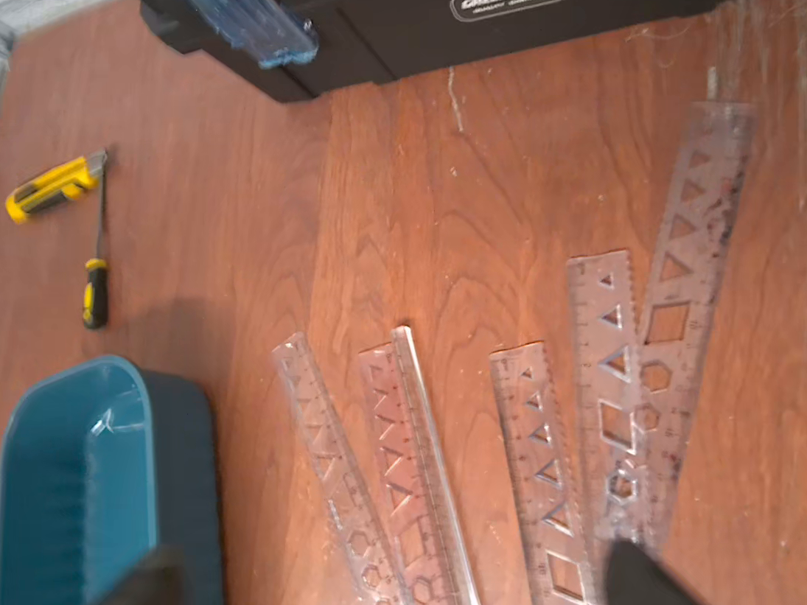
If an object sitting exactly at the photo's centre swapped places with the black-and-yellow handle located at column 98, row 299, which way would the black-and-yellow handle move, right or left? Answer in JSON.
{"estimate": "right"}

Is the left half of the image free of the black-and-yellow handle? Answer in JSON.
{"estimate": "no"}

